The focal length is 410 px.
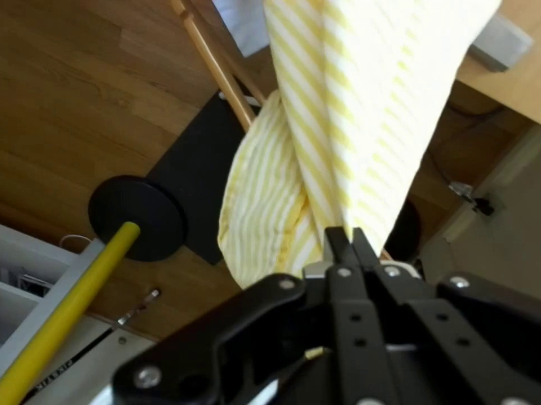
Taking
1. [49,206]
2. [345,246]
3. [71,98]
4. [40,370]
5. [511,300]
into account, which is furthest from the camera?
[49,206]

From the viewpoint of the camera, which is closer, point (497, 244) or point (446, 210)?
point (497, 244)

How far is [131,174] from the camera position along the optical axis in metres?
1.391

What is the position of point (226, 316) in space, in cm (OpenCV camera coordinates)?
(-1.1, 2.9, 10.5)

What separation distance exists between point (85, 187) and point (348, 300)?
4.917 feet

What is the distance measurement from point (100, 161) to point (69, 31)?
40.6 centimetres

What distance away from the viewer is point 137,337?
180.6 centimetres

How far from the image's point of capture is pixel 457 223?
1.274m

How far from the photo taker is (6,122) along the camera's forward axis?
135.7 centimetres

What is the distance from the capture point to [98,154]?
1.368 m

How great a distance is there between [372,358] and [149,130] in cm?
130.0

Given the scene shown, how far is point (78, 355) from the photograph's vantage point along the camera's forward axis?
1.475 metres

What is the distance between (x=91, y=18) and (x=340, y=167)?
1204 millimetres

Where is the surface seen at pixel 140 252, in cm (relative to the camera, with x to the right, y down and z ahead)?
(-47.5, 18.2, 150.8)

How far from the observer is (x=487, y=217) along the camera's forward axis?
1.166 meters

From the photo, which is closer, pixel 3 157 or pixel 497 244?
pixel 497 244

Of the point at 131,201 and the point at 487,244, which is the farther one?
the point at 131,201

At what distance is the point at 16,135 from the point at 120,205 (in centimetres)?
40.6

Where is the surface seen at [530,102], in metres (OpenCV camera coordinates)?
(0.235, -0.091, 0.374)

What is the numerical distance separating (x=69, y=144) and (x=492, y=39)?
4.372 feet

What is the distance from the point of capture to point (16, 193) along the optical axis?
1.510 meters

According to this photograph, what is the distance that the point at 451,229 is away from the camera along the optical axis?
1293mm

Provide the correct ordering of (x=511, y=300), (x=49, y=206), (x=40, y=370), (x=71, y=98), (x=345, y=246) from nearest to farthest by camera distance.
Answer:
1. (x=511, y=300)
2. (x=345, y=246)
3. (x=40, y=370)
4. (x=71, y=98)
5. (x=49, y=206)
